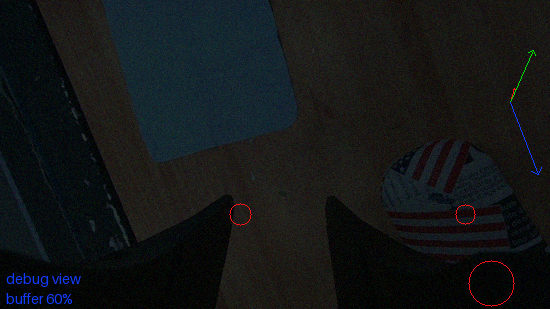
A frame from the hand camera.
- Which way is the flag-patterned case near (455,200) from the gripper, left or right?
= right
